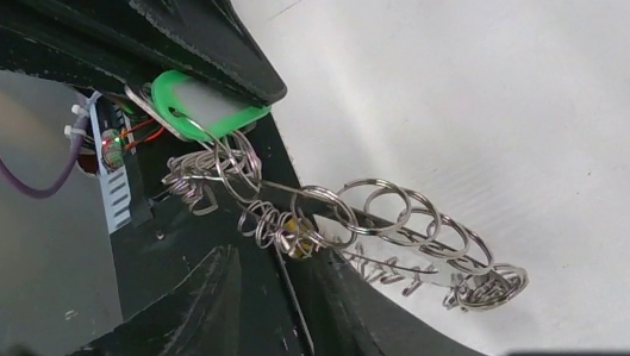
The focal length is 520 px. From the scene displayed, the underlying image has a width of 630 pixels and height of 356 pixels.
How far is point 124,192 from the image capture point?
42.0 cm

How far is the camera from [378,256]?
1.040 feet

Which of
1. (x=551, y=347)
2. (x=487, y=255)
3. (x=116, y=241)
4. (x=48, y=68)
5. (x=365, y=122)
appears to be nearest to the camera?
(x=48, y=68)

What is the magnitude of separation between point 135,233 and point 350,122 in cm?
19.0

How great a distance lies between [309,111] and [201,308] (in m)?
0.293

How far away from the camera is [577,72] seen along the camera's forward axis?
1.021ft

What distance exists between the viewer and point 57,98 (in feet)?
1.670

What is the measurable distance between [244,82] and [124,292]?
0.958 ft

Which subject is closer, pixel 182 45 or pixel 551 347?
pixel 182 45

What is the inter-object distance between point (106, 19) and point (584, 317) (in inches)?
10.09

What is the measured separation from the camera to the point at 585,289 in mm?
267

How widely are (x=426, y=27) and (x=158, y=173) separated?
22.9 cm

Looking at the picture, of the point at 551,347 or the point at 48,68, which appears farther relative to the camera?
the point at 551,347

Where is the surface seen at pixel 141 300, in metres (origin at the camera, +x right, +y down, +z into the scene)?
(-0.130, 0.091, 0.372)

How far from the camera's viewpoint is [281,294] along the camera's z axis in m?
0.333

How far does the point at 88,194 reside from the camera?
0.438m

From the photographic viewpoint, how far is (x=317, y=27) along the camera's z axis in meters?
0.404

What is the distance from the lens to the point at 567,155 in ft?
0.969

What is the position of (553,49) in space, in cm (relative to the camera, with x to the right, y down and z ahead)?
(14.3, -7.7, 32.2)

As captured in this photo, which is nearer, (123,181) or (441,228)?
(441,228)

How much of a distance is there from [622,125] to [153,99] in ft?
0.860

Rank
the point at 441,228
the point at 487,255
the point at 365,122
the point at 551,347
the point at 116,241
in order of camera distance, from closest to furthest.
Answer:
1. the point at 551,347
2. the point at 487,255
3. the point at 441,228
4. the point at 365,122
5. the point at 116,241

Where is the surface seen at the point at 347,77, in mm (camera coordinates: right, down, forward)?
(22, -72, 374)
